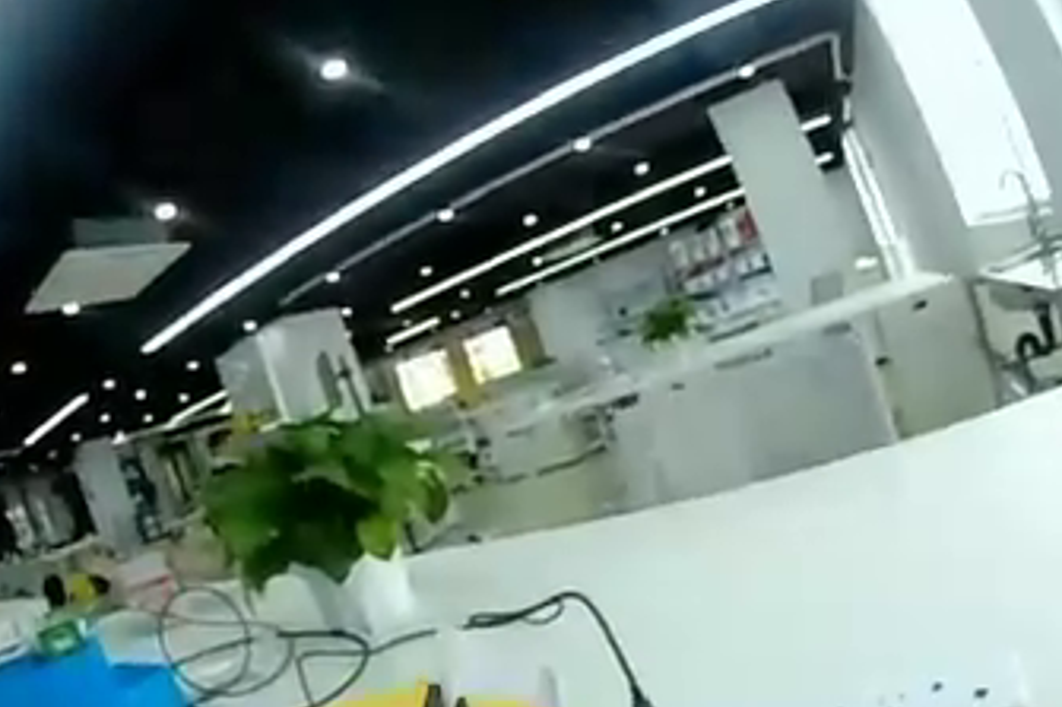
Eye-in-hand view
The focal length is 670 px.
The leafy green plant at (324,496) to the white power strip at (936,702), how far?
Approximately 70.2 centimetres.
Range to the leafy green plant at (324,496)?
Close to 81.9 centimetres.
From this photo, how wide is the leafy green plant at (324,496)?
Around 18.6 centimetres, I'd say.
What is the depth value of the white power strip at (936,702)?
Roughly 30.1 centimetres from the viewpoint.
